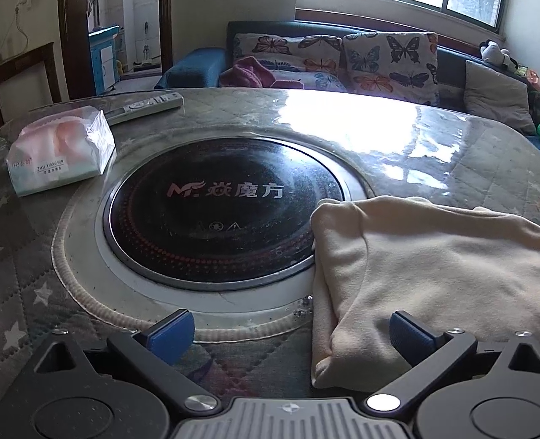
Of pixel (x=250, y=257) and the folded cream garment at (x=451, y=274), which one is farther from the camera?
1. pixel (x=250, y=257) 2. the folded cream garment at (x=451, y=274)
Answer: 1
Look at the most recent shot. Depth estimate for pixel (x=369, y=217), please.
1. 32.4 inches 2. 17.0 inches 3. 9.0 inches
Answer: 3
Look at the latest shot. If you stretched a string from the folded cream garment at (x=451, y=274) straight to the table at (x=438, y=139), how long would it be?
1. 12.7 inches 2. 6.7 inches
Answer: 1
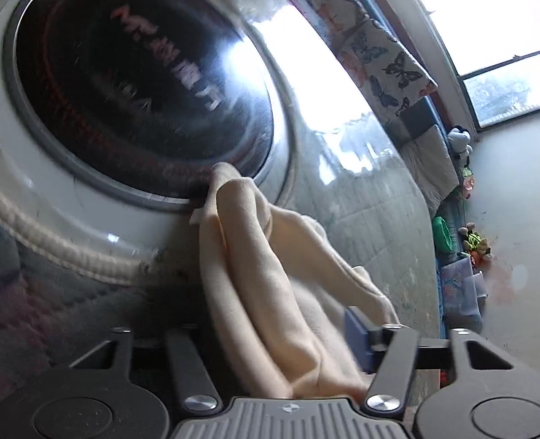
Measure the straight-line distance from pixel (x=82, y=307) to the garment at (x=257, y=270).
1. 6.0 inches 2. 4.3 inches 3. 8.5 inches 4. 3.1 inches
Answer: 4
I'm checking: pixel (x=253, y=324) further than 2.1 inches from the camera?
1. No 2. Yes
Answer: 2
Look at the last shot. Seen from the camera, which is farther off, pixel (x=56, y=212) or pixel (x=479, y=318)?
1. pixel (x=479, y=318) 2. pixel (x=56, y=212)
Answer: 1
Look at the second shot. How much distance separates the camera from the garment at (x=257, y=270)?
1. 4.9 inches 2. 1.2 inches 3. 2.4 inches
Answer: 1
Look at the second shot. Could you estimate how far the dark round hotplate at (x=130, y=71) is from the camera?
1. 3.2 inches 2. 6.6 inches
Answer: 2
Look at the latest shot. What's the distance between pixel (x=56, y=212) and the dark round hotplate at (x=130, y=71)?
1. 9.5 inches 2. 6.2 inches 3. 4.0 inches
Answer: 3
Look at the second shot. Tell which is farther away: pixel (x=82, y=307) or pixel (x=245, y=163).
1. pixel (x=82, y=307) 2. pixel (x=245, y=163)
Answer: 2
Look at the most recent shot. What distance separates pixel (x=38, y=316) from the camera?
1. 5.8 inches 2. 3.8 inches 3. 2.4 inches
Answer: 2
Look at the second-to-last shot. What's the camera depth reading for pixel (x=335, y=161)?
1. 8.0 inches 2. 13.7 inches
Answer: 2
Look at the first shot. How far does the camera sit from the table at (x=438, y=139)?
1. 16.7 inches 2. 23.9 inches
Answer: 1
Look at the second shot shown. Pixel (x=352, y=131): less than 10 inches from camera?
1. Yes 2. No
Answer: 2
